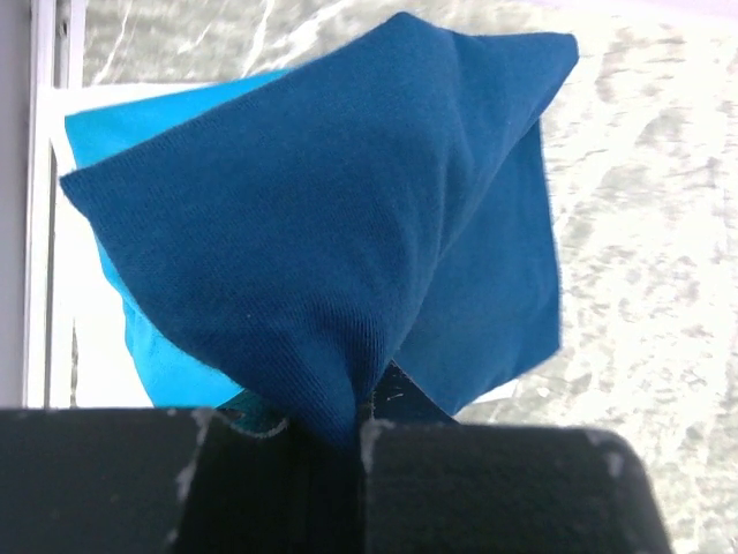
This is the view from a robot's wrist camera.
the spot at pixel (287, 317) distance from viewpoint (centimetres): 8.5
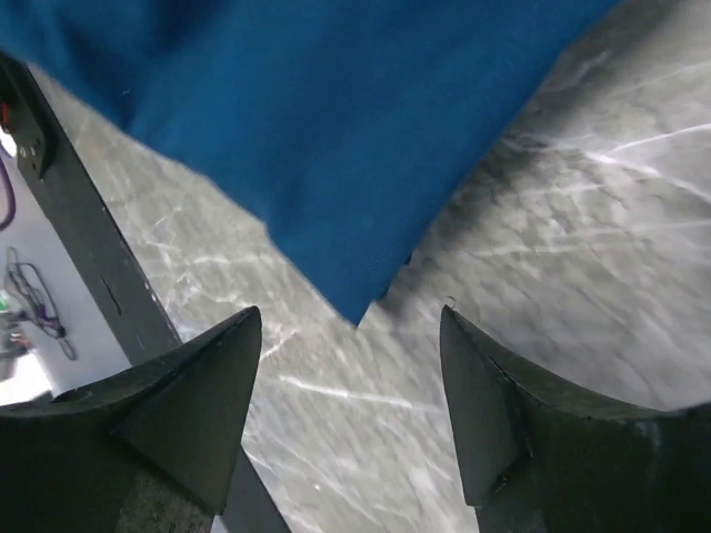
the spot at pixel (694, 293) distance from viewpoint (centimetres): 12.4
